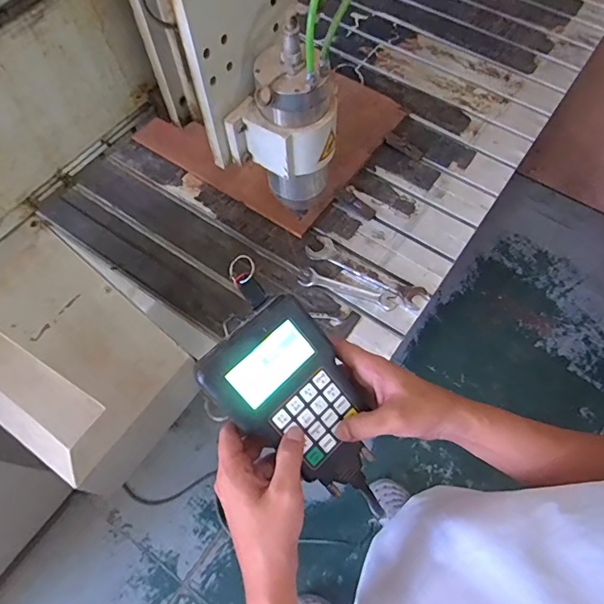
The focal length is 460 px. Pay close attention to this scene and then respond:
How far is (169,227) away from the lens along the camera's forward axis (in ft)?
3.232

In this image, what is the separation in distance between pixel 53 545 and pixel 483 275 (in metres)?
1.649

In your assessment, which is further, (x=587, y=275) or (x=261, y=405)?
(x=587, y=275)

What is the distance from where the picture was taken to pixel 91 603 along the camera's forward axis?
1319mm

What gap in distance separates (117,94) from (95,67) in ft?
0.161

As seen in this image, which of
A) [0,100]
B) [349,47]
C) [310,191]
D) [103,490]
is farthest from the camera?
[103,490]

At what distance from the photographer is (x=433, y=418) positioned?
0.402m

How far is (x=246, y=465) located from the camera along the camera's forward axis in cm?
38.1

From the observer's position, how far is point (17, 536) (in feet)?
3.651

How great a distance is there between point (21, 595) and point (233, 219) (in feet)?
3.894

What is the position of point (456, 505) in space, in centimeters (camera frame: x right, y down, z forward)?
(14.5, 19.0, 42.5)

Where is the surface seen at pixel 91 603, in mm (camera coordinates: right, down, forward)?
(-586, 839, 1320)

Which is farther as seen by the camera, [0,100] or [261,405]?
[0,100]

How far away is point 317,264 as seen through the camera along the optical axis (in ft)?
3.013

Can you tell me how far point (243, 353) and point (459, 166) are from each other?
84.3 centimetres

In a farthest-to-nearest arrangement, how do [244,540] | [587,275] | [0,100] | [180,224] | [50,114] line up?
[587,275]
[180,224]
[50,114]
[0,100]
[244,540]

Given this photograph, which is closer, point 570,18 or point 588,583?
point 588,583

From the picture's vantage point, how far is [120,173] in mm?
1044

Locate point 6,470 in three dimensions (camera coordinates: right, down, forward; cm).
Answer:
(-65.6, 37.6, 106.3)

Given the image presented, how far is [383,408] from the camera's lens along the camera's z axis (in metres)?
0.399

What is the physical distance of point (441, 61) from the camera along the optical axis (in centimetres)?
119.2

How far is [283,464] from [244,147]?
473 millimetres

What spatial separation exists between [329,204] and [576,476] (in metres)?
0.693
